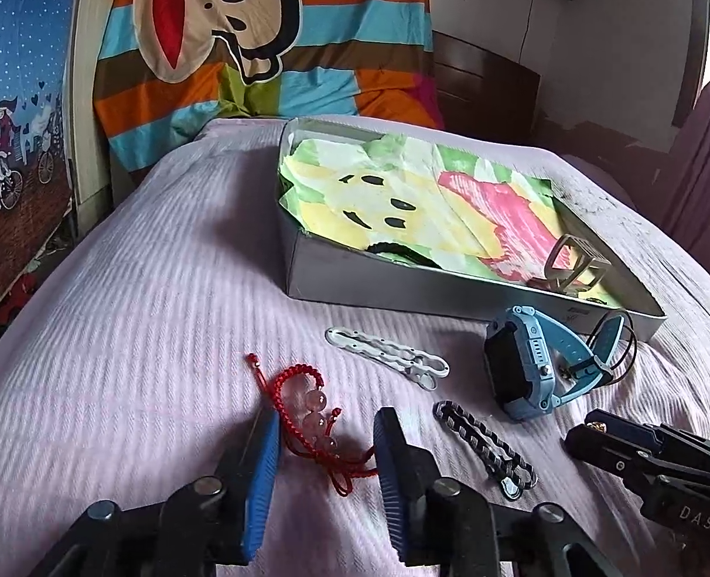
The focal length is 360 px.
[INFO] pixel of the pink bedspread: (135, 354)
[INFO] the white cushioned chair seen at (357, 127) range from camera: not in view
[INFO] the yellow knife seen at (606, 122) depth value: no yellow knife in view
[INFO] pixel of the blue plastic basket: not in frame
